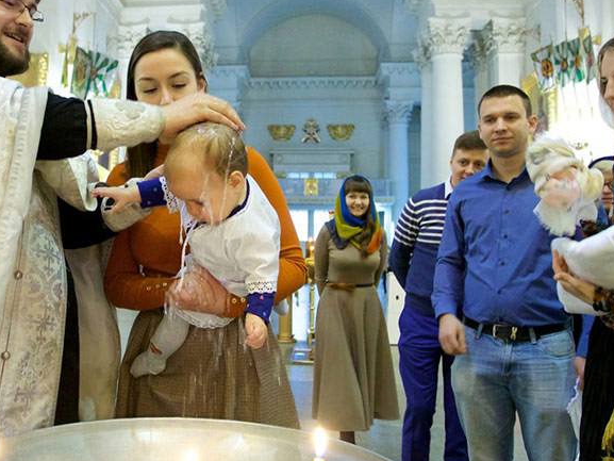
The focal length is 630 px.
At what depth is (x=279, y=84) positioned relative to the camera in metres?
23.6

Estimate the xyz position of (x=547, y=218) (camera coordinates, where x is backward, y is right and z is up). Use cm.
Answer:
(-181, 65, 3)

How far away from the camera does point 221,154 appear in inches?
52.5

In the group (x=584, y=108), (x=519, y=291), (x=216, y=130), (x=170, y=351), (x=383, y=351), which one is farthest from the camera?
(x=584, y=108)

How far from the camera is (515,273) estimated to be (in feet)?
6.94

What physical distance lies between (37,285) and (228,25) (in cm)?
2129

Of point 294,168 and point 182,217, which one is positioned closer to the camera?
point 182,217

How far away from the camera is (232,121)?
53.5 inches

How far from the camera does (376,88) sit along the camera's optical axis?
23.8m

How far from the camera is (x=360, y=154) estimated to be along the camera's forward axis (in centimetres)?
2349

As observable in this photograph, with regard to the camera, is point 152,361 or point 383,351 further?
point 383,351

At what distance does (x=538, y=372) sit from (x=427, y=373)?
975 mm

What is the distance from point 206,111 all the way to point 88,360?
2.23 feet

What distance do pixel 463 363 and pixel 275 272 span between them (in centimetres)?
102

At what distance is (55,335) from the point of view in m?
1.38

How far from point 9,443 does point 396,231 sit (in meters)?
2.51

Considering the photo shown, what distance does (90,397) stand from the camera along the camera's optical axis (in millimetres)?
1517

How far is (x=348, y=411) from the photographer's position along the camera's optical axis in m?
3.79

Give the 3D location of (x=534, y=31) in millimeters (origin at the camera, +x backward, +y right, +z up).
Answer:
(-11796, 4047, 3575)

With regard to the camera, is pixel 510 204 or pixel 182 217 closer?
pixel 182 217

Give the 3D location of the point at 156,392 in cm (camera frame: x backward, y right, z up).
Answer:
(-159, -39, -41)

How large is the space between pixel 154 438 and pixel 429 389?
80.6 inches

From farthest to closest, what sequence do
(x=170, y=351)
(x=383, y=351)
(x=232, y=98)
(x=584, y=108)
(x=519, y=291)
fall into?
(x=232, y=98) → (x=584, y=108) → (x=383, y=351) → (x=519, y=291) → (x=170, y=351)
